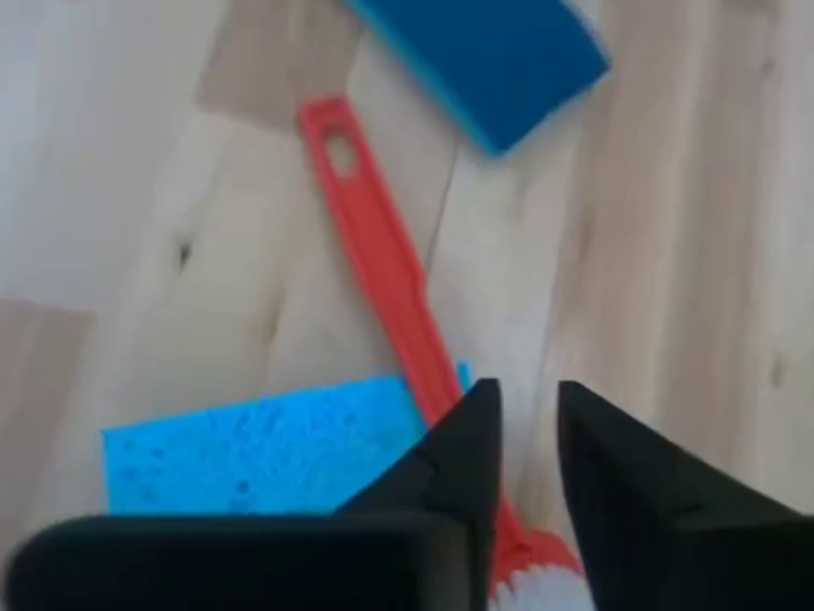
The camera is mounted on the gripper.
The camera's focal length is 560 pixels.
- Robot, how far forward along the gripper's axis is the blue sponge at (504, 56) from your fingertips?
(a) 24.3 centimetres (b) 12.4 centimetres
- b
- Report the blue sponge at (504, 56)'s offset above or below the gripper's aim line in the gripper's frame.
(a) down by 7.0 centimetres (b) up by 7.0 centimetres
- b
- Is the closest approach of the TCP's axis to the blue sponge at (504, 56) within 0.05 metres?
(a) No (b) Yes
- a
